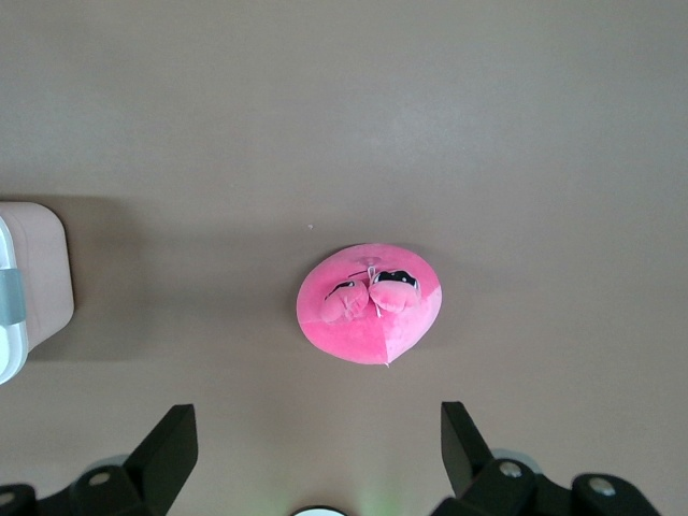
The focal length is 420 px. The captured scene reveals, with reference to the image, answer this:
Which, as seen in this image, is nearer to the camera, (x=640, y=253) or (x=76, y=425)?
(x=640, y=253)

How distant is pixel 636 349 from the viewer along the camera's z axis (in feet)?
2.05

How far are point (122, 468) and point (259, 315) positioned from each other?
20.46 inches

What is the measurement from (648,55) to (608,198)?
187mm

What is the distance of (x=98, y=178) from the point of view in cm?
59.3

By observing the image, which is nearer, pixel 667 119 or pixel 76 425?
pixel 667 119

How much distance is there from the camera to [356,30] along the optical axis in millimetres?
543

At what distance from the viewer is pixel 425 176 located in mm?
580

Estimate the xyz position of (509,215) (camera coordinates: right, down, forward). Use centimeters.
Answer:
(23.0, -6.3, 58.8)

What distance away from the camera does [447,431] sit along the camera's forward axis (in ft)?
0.48

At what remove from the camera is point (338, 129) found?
0.57m

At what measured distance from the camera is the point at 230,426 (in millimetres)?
672

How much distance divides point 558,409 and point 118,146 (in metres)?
0.77

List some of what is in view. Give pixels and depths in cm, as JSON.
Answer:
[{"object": "toy", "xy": [371, 300], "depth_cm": 44.9}, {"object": "box", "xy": [31, 278], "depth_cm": 51.3}]

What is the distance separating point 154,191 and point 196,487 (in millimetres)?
495

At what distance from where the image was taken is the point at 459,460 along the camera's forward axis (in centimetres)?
12.4

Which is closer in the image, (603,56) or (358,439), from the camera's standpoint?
(603,56)

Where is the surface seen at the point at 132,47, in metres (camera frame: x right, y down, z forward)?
(-0.288, -0.285, 0.555)
